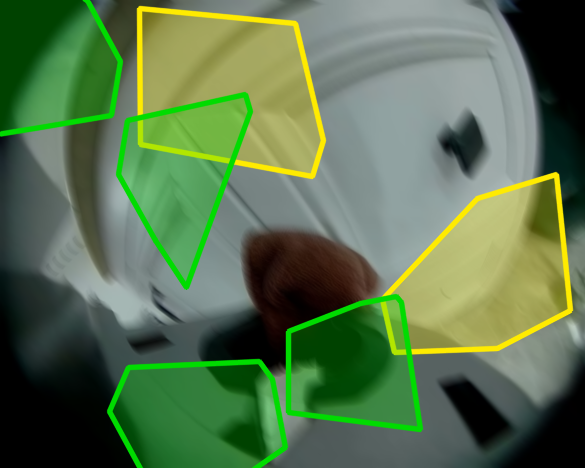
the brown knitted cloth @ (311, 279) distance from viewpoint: 7.9 centimetres.
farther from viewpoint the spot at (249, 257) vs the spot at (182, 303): The spot at (182, 303).
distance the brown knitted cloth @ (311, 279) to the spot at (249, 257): 4.3 centimetres.
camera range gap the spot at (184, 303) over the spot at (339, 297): 10.3 centimetres.
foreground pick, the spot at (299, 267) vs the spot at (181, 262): The spot at (299, 267).
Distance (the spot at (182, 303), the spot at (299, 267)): 24.0 centimetres.
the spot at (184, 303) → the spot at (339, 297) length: 25.1 centimetres.
